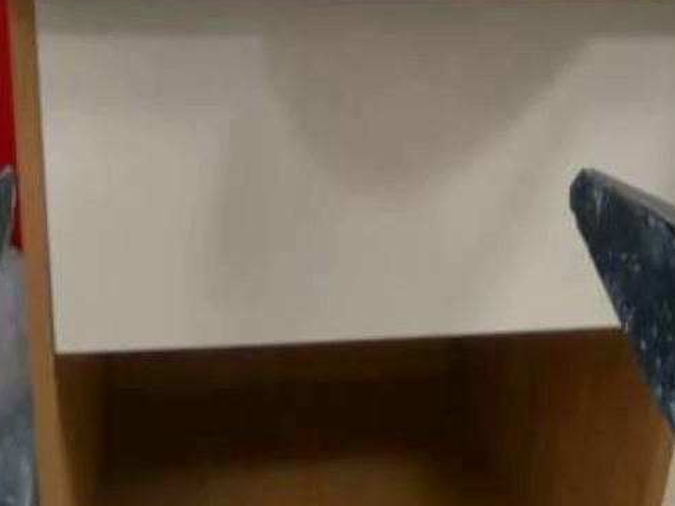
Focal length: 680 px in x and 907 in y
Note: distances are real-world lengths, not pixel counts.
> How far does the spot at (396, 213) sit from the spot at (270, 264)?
7.0cm.
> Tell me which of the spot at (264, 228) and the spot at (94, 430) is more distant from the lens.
The spot at (94, 430).
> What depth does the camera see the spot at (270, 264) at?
36.3cm.
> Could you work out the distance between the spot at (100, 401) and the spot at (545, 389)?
37.7cm.
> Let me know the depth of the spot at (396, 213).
37.0cm.
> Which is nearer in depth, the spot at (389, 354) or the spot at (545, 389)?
The spot at (545, 389).
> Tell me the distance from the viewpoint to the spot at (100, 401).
58.6cm.
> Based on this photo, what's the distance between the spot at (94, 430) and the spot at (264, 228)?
28.3cm.
